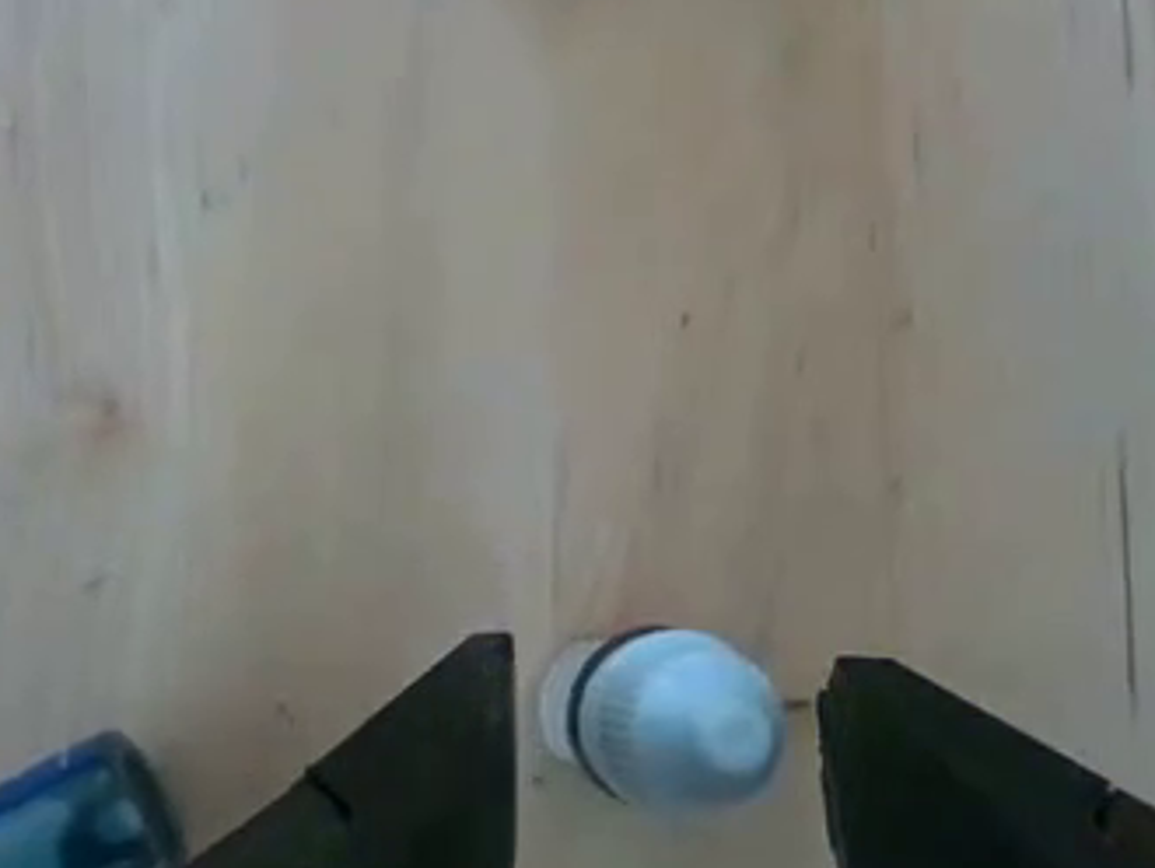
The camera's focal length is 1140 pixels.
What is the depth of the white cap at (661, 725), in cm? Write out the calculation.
Real span ≈ 1.7 cm
Edge pixels: (654, 805), (670, 628)
Span in pixels = √((670 − 654)² + (805 − 628)²) = 178 px
Depth = focal length × real span / span in pixels = 1140 × 1.7 / 178 = 10.9 cm
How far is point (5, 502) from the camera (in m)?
0.130
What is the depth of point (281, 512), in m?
0.135
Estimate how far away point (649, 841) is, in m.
0.137
